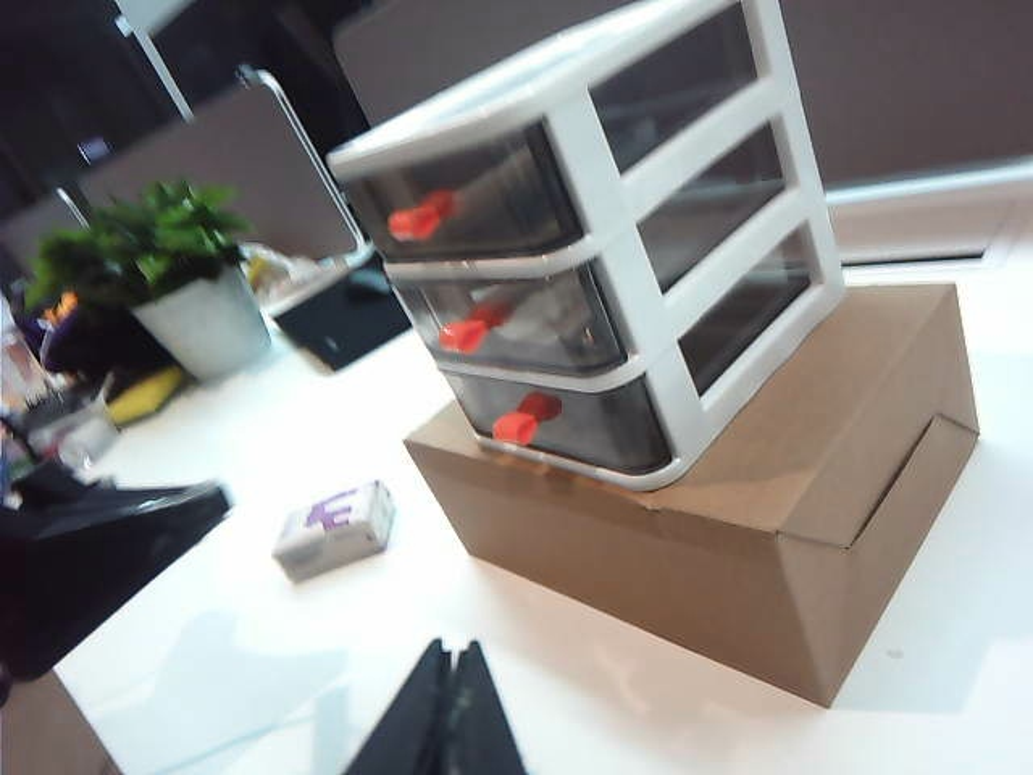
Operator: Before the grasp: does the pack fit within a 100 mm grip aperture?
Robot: Yep
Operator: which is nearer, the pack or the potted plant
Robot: The pack
